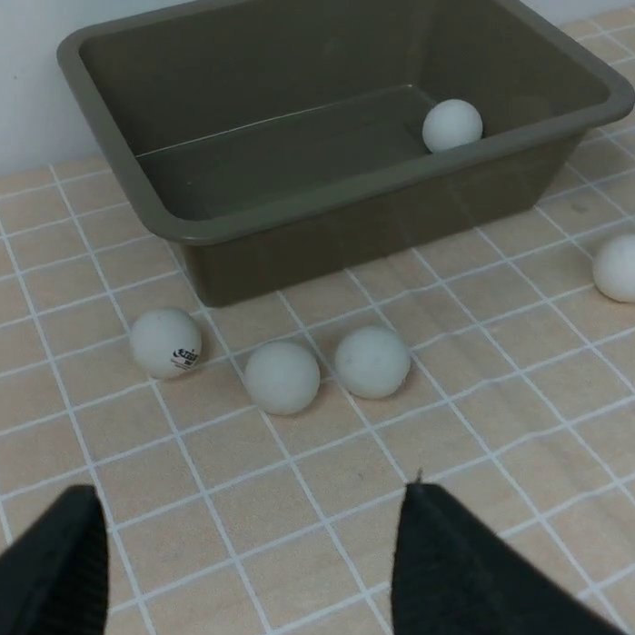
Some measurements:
Across, is the ball at pixel 166,332 bigger than 7 cm? Write 1 for yes and 0 for no. -> 0
Report the depth value at the box. -> Depth: 61.2 cm.
How far is the ball at pixel 166,332 from where the picture was taken? -> Around 44.3 cm.
